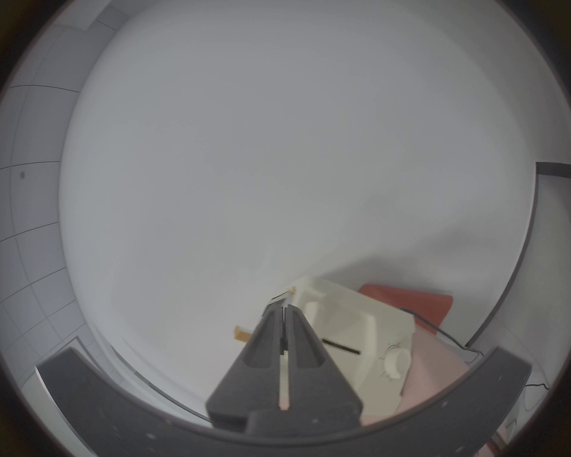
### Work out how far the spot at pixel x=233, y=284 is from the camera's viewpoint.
Around 32.9 cm.

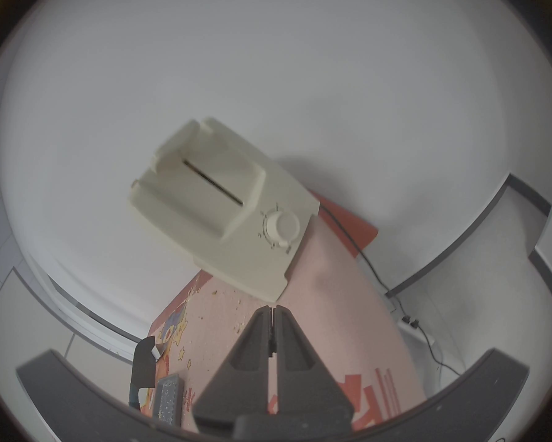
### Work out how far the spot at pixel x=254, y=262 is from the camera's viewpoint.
Around 13.6 cm.

